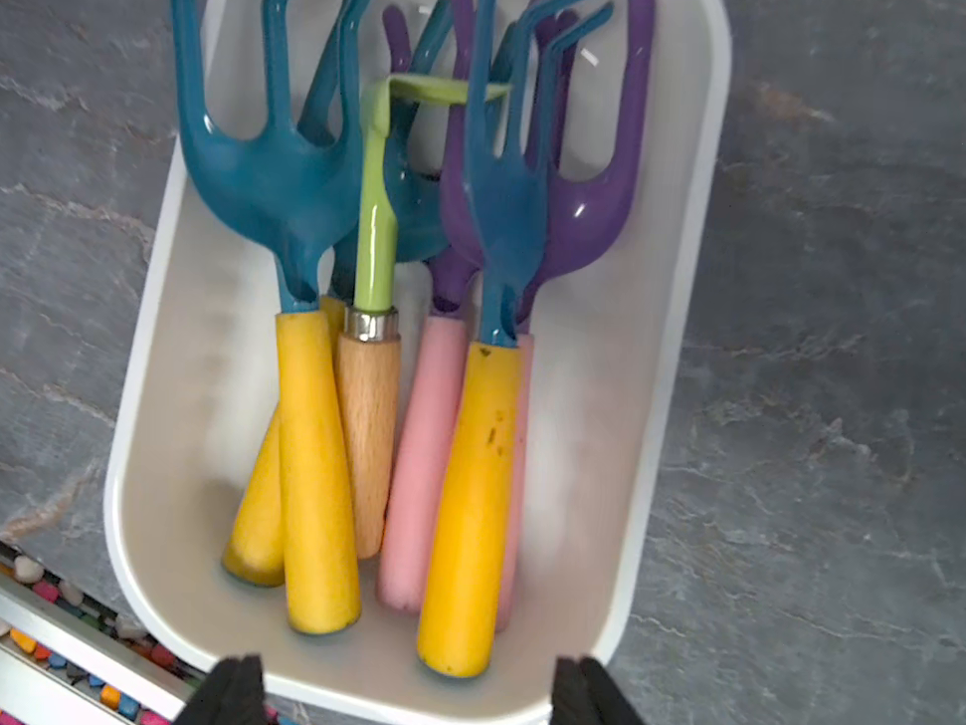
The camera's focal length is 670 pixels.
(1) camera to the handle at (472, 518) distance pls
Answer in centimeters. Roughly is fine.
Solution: Around 22 cm.
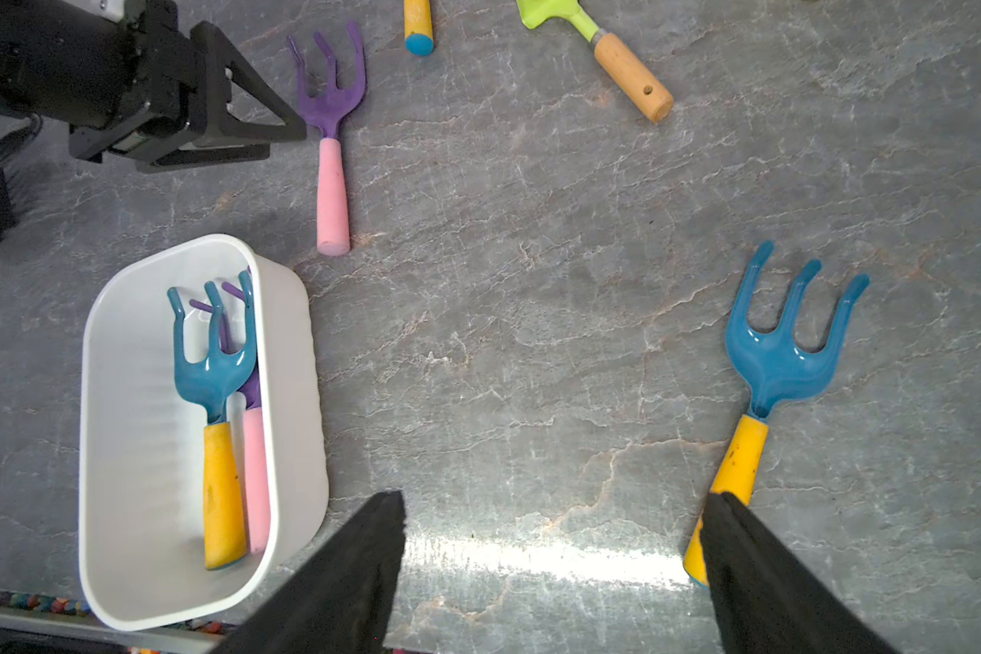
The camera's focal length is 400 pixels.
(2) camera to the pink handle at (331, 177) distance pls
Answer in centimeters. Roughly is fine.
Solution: Around 36 cm.
